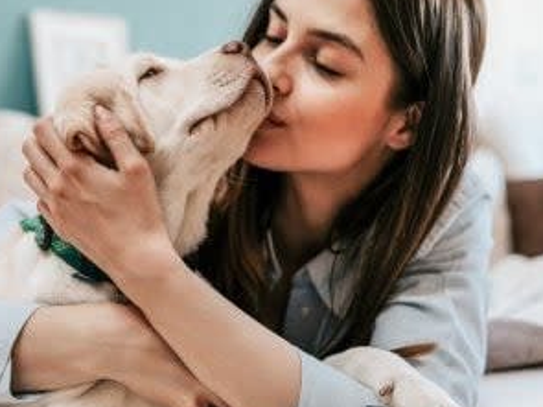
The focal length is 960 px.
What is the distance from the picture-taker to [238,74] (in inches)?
40.4

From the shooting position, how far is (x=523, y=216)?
262 centimetres

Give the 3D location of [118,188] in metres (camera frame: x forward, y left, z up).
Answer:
(0.94, 0.15, 0.01)

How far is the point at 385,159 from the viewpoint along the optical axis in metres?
1.30

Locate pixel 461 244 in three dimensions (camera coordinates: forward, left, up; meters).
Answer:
(1.20, -0.24, -0.05)

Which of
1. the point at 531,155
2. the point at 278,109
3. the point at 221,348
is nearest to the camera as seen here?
the point at 221,348

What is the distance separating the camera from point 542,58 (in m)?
3.66

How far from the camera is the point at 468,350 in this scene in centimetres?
109

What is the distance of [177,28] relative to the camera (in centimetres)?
265

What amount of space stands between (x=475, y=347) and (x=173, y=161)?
417 mm

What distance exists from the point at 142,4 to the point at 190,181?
1.64 m

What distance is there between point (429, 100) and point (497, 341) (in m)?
0.54

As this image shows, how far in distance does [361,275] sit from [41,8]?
1.50m

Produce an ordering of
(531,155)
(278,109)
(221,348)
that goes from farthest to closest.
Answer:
1. (531,155)
2. (278,109)
3. (221,348)

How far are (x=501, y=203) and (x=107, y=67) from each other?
1.82 metres

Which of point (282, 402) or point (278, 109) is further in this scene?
point (278, 109)

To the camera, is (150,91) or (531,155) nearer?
(150,91)

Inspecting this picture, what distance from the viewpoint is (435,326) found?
107 cm

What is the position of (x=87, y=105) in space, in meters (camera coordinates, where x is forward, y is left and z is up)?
(0.99, 0.19, 0.10)

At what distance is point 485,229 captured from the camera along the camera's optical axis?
128cm

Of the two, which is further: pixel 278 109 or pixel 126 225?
pixel 278 109

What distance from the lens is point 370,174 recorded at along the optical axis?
129cm

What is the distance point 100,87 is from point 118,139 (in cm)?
8
